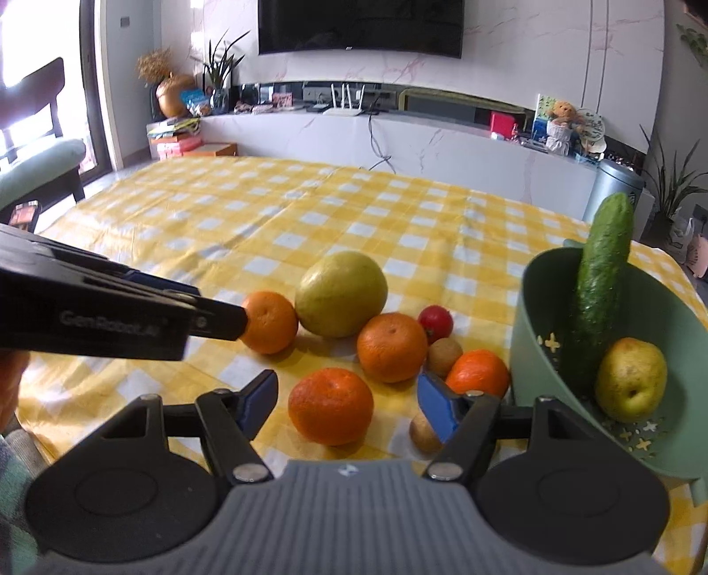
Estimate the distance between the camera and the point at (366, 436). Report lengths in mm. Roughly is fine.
190 millimeters
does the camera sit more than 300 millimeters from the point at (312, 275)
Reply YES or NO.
NO
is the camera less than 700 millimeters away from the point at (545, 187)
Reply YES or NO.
NO
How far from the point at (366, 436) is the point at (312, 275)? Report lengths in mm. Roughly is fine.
113 millimeters
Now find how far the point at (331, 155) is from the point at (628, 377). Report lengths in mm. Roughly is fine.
1807 millimeters
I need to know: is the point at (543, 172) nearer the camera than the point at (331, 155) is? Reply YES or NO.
YES
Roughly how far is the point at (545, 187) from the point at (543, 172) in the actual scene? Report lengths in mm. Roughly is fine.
81 millimeters
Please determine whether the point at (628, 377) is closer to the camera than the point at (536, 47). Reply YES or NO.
YES
